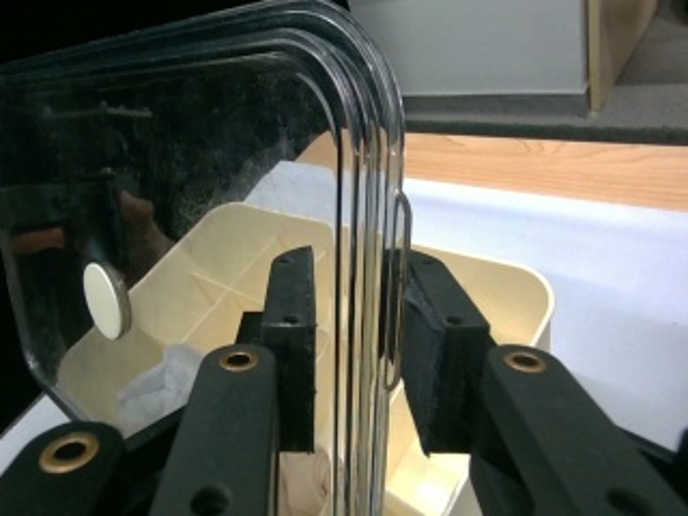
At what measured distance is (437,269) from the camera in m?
0.097

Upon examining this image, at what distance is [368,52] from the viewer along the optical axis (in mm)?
85

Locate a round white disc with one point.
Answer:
(104,302)

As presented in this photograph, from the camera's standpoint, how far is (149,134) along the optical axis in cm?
19.4

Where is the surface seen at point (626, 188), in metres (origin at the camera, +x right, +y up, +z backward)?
(0.225, 0.056, -0.387)

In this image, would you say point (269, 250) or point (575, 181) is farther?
point (575, 181)

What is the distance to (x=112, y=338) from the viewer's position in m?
0.251

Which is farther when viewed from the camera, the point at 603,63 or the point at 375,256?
the point at 603,63

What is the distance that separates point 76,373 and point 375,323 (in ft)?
0.894

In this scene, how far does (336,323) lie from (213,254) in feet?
0.367

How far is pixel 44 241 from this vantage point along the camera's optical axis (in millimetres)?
277

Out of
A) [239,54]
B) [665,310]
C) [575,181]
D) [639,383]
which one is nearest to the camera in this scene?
[239,54]

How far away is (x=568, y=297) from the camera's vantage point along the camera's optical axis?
318mm

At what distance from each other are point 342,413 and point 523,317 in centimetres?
19.9

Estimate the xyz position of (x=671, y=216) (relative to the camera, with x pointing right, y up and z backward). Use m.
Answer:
(0.225, 0.029, -0.335)

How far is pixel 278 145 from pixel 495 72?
4.933ft

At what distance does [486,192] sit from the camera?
1.371 ft

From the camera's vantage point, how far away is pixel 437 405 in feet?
0.262
